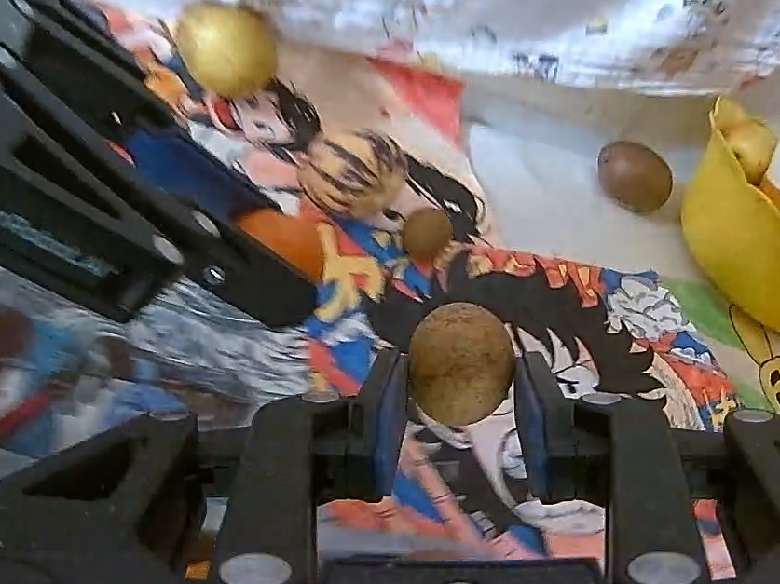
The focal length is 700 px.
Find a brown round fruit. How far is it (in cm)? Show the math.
Position in the image: (460, 374)
Opposite edges: (461, 303), (461, 429)
Size in the image = 429 - 303 = 126 px
Actual size ~ 2.8 cm
Distance from the camera = focal length * actual size / size in the image = 700 * 2.8 / 126 = 15.6 cm
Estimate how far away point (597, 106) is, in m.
0.544
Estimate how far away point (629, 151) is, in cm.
53.0
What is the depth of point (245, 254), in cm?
16.1
